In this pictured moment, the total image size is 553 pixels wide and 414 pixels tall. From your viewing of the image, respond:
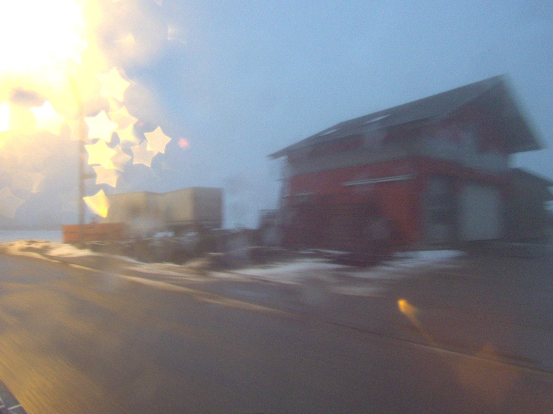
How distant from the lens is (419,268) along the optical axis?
8.70 meters

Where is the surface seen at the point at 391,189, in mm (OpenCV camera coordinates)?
(4804, -721, 14748)

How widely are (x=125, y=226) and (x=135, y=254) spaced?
2.50 metres

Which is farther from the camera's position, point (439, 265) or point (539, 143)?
point (539, 143)

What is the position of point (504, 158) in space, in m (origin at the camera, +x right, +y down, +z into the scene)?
(12.03, -2.51, 18.82)

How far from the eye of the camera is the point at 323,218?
11.8 m

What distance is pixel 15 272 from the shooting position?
8251 millimetres

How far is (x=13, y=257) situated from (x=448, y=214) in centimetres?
1739

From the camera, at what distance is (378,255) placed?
9.66 metres

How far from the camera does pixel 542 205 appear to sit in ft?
71.5

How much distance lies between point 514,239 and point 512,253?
24.7 feet

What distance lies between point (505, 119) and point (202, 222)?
1613 cm

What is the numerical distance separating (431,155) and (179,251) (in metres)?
11.4

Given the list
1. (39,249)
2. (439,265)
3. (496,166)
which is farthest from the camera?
(496,166)

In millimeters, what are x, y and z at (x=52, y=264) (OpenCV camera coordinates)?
(-6459, 1616, 9621)

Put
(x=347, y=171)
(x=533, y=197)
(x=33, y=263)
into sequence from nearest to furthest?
1. (x=33, y=263)
2. (x=347, y=171)
3. (x=533, y=197)

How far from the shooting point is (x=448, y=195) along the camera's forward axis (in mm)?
16030

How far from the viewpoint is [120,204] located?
17.4 metres

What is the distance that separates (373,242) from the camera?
10.4 metres

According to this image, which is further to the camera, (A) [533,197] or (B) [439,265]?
(A) [533,197]

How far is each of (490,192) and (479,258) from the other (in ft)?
31.0

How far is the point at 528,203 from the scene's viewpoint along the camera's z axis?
66.3ft

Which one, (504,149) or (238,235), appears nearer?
(238,235)
